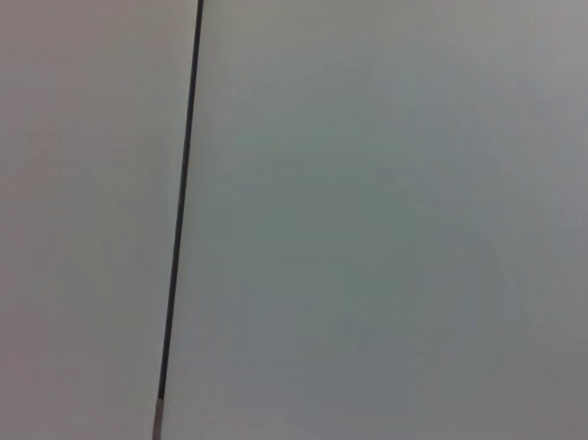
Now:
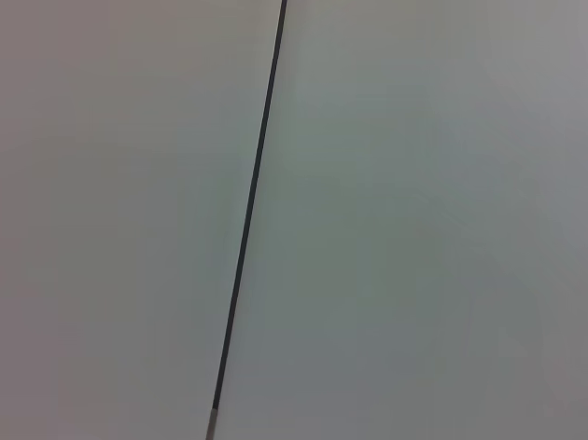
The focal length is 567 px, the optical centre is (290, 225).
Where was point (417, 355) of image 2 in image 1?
[371, 324]
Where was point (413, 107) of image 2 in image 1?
[352, 61]
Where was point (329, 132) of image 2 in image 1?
[264, 93]
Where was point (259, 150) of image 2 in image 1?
[187, 117]
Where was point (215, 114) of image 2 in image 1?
[134, 79]
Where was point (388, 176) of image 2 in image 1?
[330, 137]
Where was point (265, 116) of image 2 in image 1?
[192, 79]
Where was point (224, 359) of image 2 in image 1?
[165, 346]
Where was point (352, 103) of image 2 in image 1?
[286, 60]
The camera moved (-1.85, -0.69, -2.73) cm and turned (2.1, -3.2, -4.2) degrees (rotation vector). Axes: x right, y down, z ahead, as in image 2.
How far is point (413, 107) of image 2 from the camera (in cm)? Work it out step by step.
In image 1: (352, 61)
Lens distortion: small
Without the rotation = (352, 61) rotated by (-2.1, 3.2, 4.2) degrees = (395, 88)
Disparity in y = 88 - 107 = -19 px
Pixels from centre = 88 - 225 = -137 px
Depth = (focal length * move down - pixels from centre * move ahead) / disparity = (567 * (-0.69) - (-137) * (-2.73)) / (-19) = (-391.23 - 374.01) / (-19) = -765.24 / (-19) = 40.3 cm
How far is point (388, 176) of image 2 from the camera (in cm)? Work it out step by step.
In image 1: (330, 137)
Lens distortion: small
Without the rotation = (330, 137) rotated by (-2.1, 3.2, 4.2) degrees = (367, 162)
Disparity in x = 367 - 388 = -21 px
Pixels from centre = 367 - 290 = 77 px
Depth = (focal length * move right - pixels from centre * move ahead) / disparity = (567 * (-1.85) - 77 * (-2.73)) / (-21) = (-1048.95 - (-210.21)) / (-21) = -838.74 / (-21) = 39.9 cm
